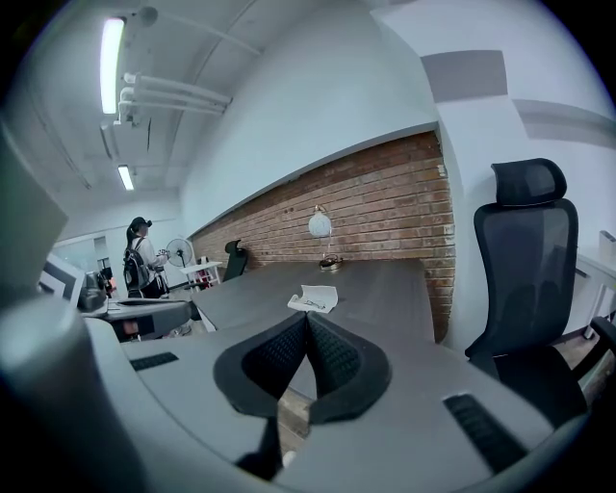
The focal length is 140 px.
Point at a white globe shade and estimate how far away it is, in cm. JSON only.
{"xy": [320, 224], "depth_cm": 80.4}
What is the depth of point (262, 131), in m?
1.01
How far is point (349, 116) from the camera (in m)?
0.62
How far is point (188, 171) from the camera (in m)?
2.60
